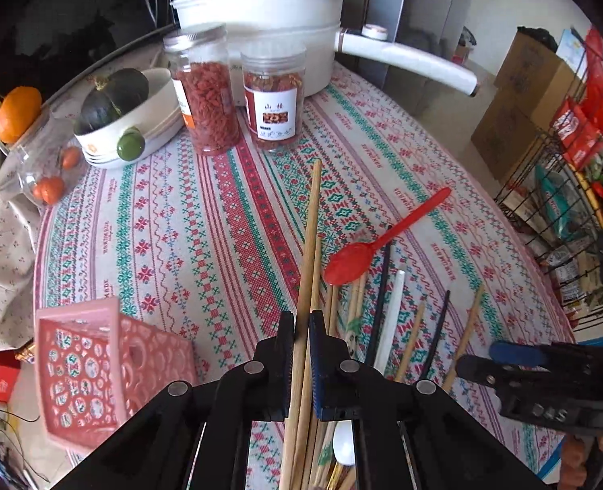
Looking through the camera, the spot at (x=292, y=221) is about 9 in away.
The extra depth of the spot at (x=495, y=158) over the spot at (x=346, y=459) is 24 in.
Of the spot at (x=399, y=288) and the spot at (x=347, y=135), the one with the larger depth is the spot at (x=347, y=135).
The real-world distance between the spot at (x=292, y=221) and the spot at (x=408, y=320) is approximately 5 in.
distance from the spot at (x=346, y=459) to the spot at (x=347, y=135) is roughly 13 in
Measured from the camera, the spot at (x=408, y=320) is 7 in away.
